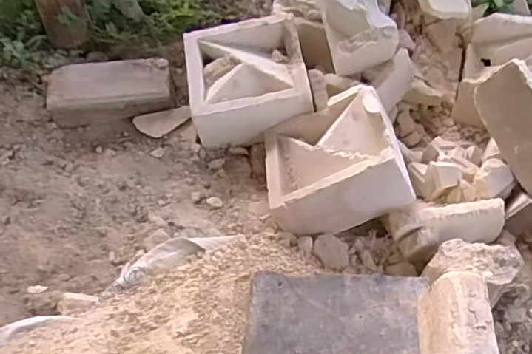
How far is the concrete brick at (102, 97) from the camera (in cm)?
95.5
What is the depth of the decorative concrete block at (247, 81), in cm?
92.1
